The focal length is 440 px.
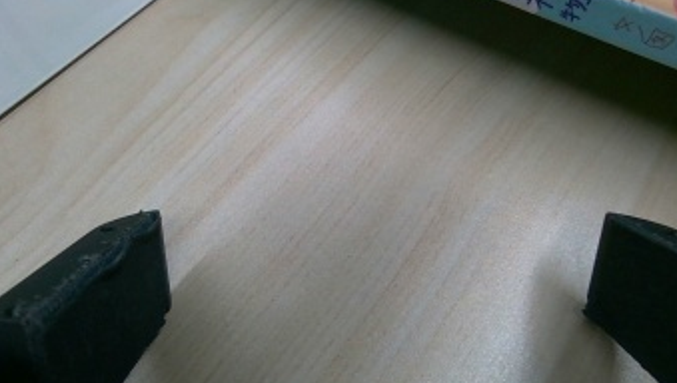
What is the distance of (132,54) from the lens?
0.13 meters

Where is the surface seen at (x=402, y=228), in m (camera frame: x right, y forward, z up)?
(0.015, 0.104, -0.009)

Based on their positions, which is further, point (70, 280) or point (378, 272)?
point (378, 272)

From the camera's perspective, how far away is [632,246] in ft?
0.24

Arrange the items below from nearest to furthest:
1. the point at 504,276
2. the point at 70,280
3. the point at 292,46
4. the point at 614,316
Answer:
the point at 70,280
the point at 614,316
the point at 504,276
the point at 292,46

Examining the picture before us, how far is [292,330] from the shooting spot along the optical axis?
0.306 ft

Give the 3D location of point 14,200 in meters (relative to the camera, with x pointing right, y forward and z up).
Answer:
(-0.081, 0.108, -0.002)

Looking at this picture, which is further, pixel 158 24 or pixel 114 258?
pixel 158 24

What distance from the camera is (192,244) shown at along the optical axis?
0.10 metres

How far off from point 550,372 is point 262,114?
93 millimetres

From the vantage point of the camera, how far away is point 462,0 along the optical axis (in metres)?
0.14

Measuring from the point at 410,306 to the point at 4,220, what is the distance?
0.328ft

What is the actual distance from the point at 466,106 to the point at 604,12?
39mm

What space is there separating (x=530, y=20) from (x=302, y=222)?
9.8 cm

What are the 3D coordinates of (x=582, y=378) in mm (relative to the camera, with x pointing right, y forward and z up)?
(50, 88, -39)

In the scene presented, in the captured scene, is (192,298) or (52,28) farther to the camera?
(52,28)

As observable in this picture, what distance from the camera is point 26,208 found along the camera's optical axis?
0.11 m

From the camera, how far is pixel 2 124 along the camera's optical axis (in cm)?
11.9

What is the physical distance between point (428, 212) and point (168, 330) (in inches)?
2.56

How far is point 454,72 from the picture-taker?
5.00 inches

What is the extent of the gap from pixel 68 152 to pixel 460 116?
106mm

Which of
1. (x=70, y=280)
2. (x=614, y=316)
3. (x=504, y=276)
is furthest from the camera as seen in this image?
(x=504, y=276)

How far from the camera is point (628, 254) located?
0.07m
